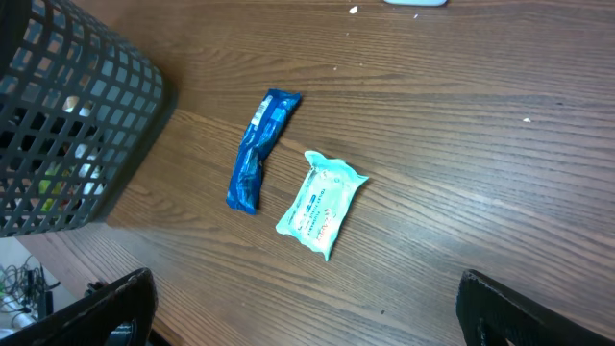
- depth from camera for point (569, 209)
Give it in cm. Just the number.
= 29.9
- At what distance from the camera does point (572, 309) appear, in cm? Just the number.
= 28.6
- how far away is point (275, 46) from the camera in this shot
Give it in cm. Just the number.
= 50.0
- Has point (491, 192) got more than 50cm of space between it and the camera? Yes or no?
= No
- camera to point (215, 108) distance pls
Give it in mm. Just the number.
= 536
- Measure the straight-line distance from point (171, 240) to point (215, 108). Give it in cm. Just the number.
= 24.0
